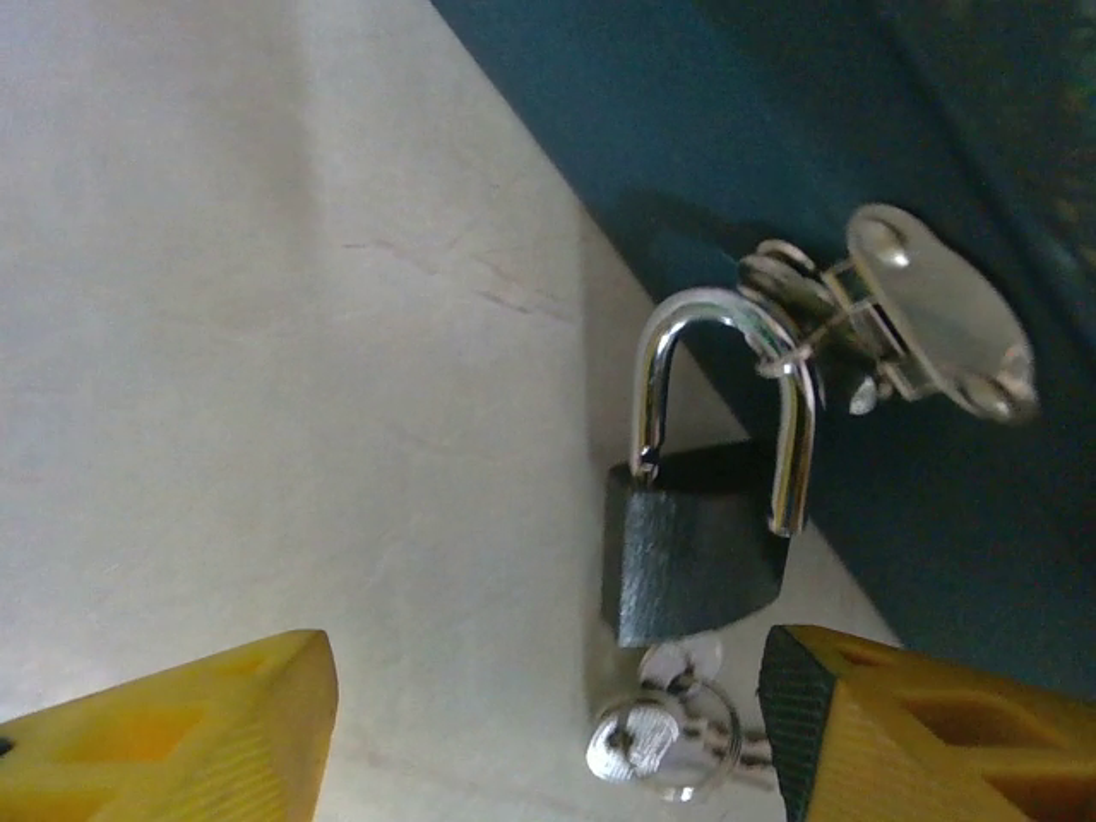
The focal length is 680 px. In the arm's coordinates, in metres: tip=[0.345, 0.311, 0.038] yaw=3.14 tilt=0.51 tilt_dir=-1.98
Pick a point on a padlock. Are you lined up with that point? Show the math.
Padlock: at (696, 557)
Going straight down, the gripper lands at: (520, 618)
Gap right in the image ≈ 0.024 m
Gap up in the image ≈ 0.013 m
Image right, in the arm's axes = (cos(yaw), sin(yaw)) = (cos(3.14), sin(3.14)) = (-1.000, 0.002)
Image up, in the arm's axes = (-sin(yaw), cos(yaw)) = (-0.002, -1.000)
Move = gap right * image right + gap up * image up = 0.024 * (-1.000, 0.002) + 0.013 * (-0.002, -1.000) = (-0.024, -0.013) m
Goal = tip + move = (0.345, 0.311) + (-0.024, -0.013) = (0.321, 0.298) m
Distance to move = sqrt((-0.024)^2 + (-0.013)^2) = 0.027 m
Lined up (within 0.02 m)? 0.027 >= 0.02, so no
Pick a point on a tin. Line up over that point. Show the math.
Tin: at (822, 172)
Going straight down, the gripper lands at: (520, 618)
Gap right in the image ≈ 0.018 m
Gap up in the image ≈ 0.056 m
Image right, in the arm's axes = (cos(yaw), sin(yaw)) = (cos(3.14), sin(3.14)) = (-1.000, 0.002)
Image up, in the arm's axes = (-sin(yaw), cos(yaw)) = (-0.002, -1.000)
Move = gap right * image right + gap up * image up = 0.018 * (-1.000, 0.002) + 0.056 * (-0.002, -1.000) = (-0.018, -0.056) m
Goal = tip + move = (0.345, 0.311) + (-0.018, -0.056) = (0.327, 0.255) m
Distance to move = sqrt((-0.018)^2 + (-0.056)^2) = 0.059 m
Lined up before the move (within 0.02 m)? 0.059 >= 0.02, so no
